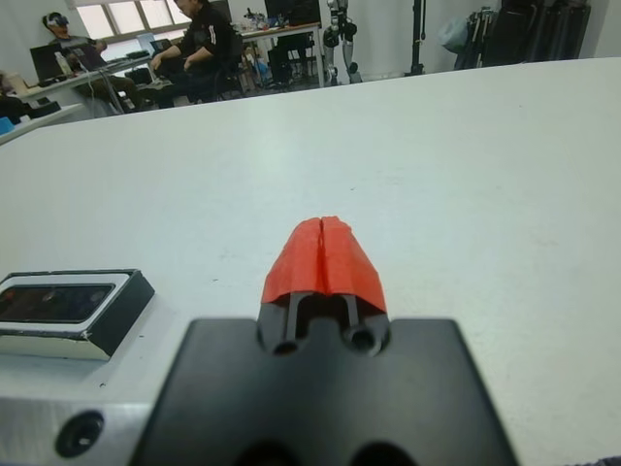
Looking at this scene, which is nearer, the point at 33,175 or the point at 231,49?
the point at 33,175

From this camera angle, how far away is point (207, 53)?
6.858 feet

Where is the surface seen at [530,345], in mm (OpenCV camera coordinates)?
(90, 40, 124)

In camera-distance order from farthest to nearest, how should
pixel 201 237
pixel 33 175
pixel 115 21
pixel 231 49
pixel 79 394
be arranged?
1. pixel 115 21
2. pixel 231 49
3. pixel 33 175
4. pixel 201 237
5. pixel 79 394

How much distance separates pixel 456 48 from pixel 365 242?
292.1cm

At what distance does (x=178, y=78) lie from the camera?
218.3 cm

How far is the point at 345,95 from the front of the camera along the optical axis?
52.4cm

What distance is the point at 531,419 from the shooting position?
102 millimetres

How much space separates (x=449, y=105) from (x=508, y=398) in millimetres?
404

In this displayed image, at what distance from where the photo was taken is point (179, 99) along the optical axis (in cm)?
224.7

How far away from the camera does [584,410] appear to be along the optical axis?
4.00 inches

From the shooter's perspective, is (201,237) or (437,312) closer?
(437,312)

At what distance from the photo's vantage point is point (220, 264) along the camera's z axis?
198mm

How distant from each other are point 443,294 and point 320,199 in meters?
0.13

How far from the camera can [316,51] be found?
107.52 inches

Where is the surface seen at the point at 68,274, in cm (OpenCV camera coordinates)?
(-15.9, 1.4, 18.1)

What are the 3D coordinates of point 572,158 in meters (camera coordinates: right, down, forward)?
(0.214, -0.079, 0.242)

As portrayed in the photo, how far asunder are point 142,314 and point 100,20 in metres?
4.06

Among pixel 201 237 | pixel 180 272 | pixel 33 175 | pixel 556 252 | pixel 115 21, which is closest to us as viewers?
pixel 556 252

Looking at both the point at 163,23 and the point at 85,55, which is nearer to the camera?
the point at 85,55

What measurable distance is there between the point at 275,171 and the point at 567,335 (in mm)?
270

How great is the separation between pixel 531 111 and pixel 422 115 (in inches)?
4.89

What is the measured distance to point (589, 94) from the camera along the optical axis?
36.3 centimetres
